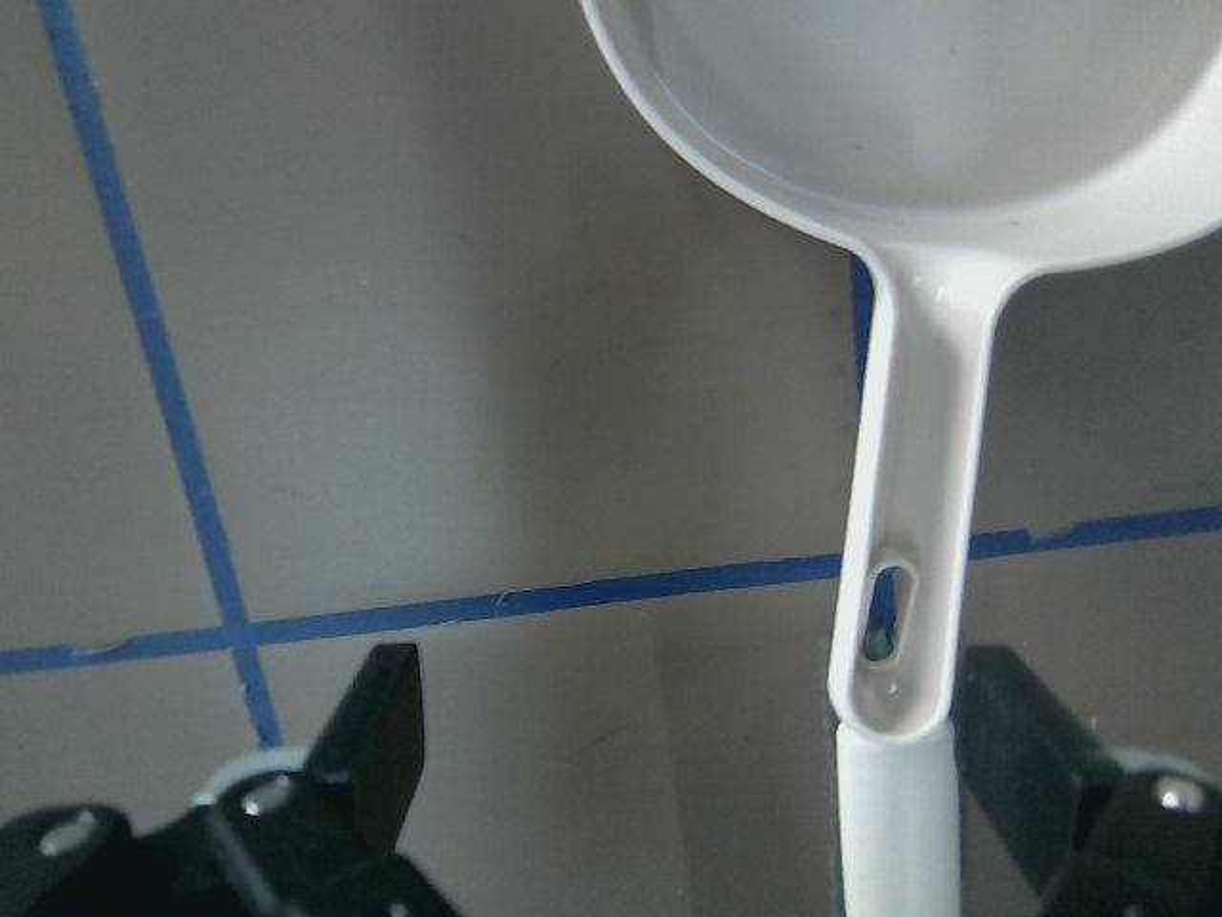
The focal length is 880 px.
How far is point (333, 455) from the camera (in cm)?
29.6
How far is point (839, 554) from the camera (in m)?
0.31
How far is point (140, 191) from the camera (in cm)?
27.3
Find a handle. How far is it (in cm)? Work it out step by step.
Pixel: (940, 300)
Edges: (895, 740), (948, 255)
Size in pixels = √((948 - 895)² + (740 - 255)²) = 488 px
Real size ≈ 13.3 cm
Depth = focal length × real size / size in pixels = 880 × 13.3 / 488 = 24.0 cm
